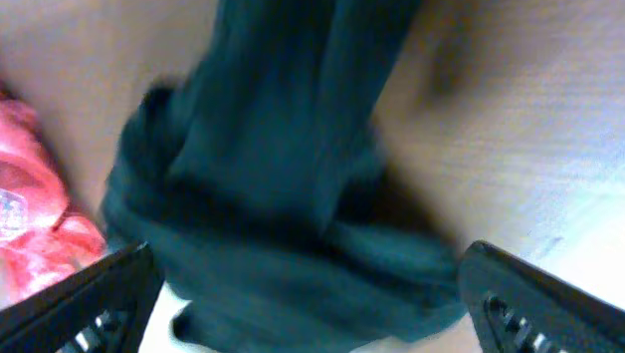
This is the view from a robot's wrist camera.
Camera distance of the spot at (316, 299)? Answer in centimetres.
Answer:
It's about 15.8 centimetres away.
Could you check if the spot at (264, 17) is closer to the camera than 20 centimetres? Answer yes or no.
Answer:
Yes.
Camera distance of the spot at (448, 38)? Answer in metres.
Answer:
Maybe 0.116 metres.
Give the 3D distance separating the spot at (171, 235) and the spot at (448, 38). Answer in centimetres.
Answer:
Just about 14.8 centimetres.
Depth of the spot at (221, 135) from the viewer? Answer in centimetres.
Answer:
Close to 14.8 centimetres.
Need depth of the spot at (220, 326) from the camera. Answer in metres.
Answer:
Somewhere near 0.191 metres.
